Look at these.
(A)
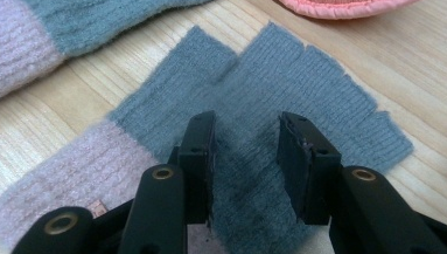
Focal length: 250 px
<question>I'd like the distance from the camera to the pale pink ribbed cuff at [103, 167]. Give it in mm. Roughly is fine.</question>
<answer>roughly 110 mm</answer>
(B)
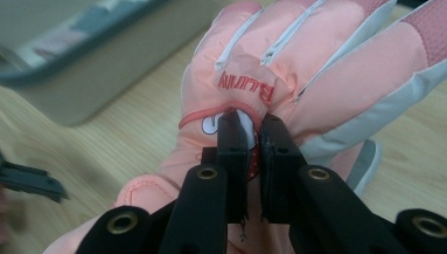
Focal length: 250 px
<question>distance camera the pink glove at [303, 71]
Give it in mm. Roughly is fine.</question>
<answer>roughly 120 mm</answer>
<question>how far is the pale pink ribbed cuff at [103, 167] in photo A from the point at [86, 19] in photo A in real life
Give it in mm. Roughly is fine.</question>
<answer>roughly 75 mm</answer>
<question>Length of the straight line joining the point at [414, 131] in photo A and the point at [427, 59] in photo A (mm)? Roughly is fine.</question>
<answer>roughly 52 mm</answer>
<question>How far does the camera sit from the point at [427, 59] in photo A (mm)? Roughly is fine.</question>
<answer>roughly 148 mm</answer>
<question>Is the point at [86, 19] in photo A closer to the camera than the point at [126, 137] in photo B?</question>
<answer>yes</answer>
